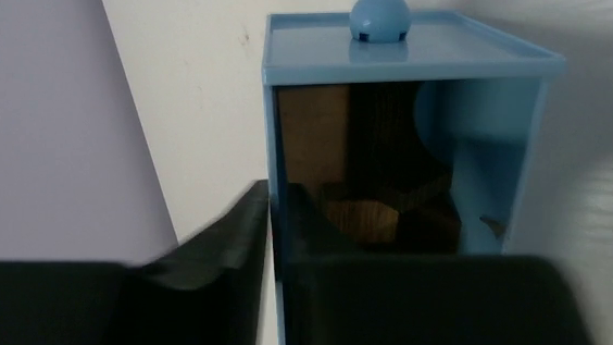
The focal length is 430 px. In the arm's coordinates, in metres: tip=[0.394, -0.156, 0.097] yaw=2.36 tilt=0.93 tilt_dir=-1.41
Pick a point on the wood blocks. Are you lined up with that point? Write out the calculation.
Wood blocks: at (316, 130)
Spot straight below the gripper: (318, 173)
Error right in the image ≈ -0.001 m
Error up in the image ≈ 0.018 m
Image right, in the arm's axes = (cos(yaw), sin(yaw)) = (cos(2.36), sin(2.36)) = (-0.710, 0.704)
Image up, in the arm's axes = (-sin(yaw), cos(yaw)) = (-0.704, -0.710)
Move = error right * image right + error up * image up = -0.001 * (-0.710, 0.704) + 0.018 * (-0.704, -0.710) = (-0.012, -0.013) m
Target = tip + move = (0.394, -0.156) + (-0.012, -0.013) = (0.382, -0.169) m
Distance to move = sqrt((-0.012)^2 + (-0.013)^2) = 0.018 m
Lined up (within 0.02 m)? 0.018 < 0.02, so yes
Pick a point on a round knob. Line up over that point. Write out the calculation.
Round knob: at (379, 15)
Spot straight below the gripper: (318, 173)
Error right in the image ≈ 0.021 m
Error up in the image ≈ 0.059 m
Image right, in the arm's axes = (cos(yaw), sin(yaw)) = (cos(2.36), sin(2.36)) = (-0.710, 0.704)
Image up, in the arm's axes = (-sin(yaw), cos(yaw)) = (-0.704, -0.710)
Move = error right * image right + error up * image up = 0.021 * (-0.710, 0.704) + 0.059 * (-0.704, -0.710) = (-0.056, -0.027) m
Target = tip + move = (0.394, -0.156) + (-0.056, -0.027) = (0.338, -0.183) m
Distance to move = sqrt((-0.056)^2 + (-0.027)^2) = 0.062 m
Lined up before moving (within 0.02 m)? 0.062 >= 0.02, so no
